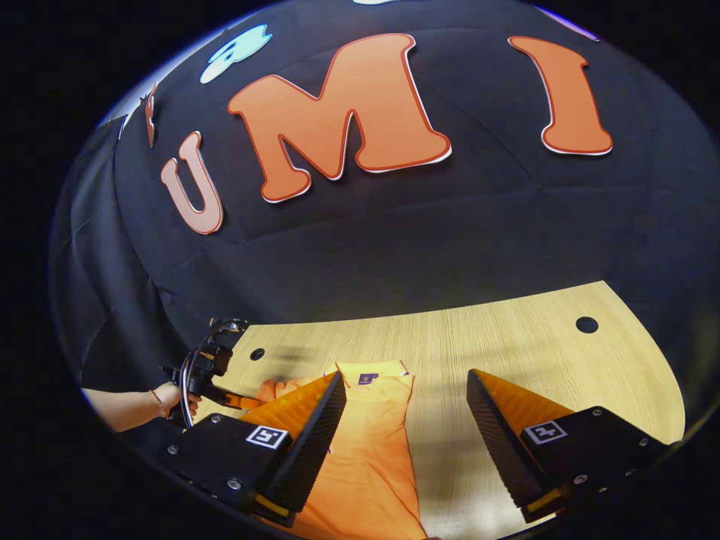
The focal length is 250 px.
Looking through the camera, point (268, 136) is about 35.2 cm away.
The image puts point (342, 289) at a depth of 57.1 cm.
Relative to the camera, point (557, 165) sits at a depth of 26.3 cm.
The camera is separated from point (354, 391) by 41.2 cm.
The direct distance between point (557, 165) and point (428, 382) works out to 49.9 cm.
